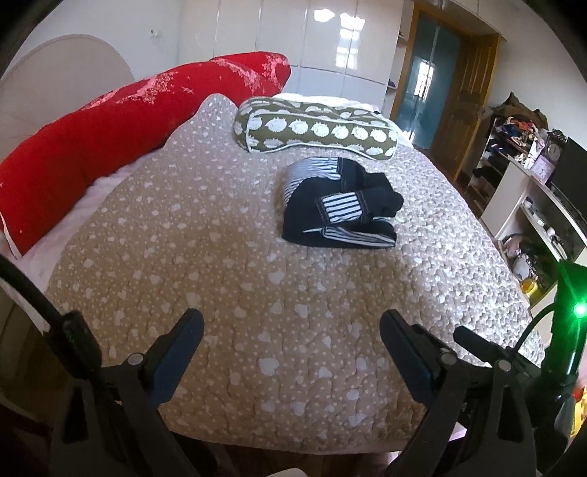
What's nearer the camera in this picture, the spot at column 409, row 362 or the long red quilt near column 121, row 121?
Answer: the spot at column 409, row 362
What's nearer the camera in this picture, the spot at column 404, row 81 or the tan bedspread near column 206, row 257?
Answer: the tan bedspread near column 206, row 257
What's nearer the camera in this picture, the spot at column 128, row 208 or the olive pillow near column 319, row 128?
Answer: the spot at column 128, row 208
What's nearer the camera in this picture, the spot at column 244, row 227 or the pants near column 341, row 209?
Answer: the pants near column 341, row 209
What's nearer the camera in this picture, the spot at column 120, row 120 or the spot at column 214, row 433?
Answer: the spot at column 214, row 433
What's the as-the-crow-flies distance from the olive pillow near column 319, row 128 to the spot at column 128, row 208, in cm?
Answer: 42.2 cm
